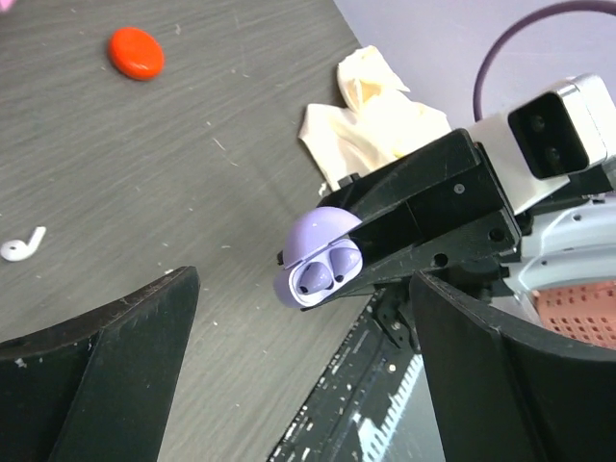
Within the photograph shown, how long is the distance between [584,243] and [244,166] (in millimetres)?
337

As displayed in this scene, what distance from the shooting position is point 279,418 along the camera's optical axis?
14.54 inches

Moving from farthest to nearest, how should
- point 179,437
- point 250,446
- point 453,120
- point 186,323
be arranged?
point 453,120 > point 250,446 > point 179,437 > point 186,323

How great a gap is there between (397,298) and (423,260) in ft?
1.062

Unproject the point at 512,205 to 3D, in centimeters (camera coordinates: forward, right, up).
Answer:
(21.8, 11.9, 1.6)

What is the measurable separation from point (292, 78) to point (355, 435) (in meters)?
0.453

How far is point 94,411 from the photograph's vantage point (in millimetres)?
77

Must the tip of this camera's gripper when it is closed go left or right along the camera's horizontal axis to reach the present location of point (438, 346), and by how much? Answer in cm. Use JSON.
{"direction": "right", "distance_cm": 4.2}

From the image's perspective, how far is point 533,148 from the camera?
0.654 feet

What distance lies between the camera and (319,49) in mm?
567

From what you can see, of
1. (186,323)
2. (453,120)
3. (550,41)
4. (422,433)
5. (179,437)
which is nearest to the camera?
(186,323)

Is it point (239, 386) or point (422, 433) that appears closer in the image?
point (239, 386)

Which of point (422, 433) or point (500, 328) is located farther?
point (422, 433)

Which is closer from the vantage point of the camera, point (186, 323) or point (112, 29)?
point (186, 323)

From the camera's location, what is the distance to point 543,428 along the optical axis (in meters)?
0.067

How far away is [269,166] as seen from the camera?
446 mm

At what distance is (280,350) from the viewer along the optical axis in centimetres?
39.0

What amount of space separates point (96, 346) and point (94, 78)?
13.58 inches

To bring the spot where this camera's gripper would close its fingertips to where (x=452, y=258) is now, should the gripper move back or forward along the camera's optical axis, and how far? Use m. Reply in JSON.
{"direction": "forward", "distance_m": 0.057}

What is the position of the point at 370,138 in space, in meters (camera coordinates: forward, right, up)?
(0.497, 0.082, 0.124)

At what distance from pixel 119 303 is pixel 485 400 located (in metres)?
0.095

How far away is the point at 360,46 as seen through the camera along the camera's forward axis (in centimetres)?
64.8

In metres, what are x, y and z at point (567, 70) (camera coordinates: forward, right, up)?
(0.555, 0.387, 0.241)

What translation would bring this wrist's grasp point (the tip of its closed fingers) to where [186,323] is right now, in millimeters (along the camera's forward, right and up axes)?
(-15, -41, -16)

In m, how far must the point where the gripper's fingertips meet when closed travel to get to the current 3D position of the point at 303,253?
0.017

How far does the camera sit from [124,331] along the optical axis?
8.8 cm

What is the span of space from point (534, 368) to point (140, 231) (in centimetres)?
32.5
